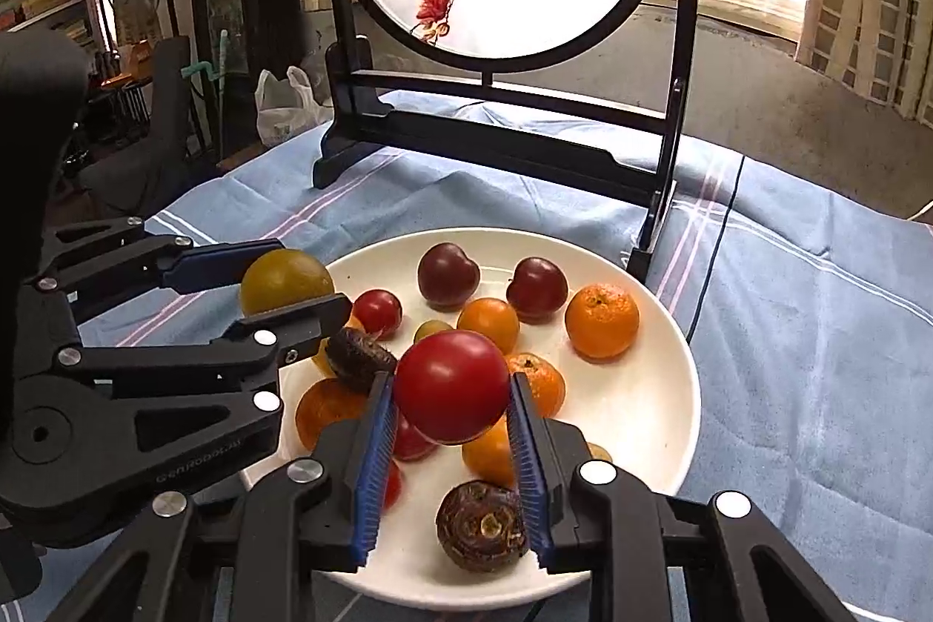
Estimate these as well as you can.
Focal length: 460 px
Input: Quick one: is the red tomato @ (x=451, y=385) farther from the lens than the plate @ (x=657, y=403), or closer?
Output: closer
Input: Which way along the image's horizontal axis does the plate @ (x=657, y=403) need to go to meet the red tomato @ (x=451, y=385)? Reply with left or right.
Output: left
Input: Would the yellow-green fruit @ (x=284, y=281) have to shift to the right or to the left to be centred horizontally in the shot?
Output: right
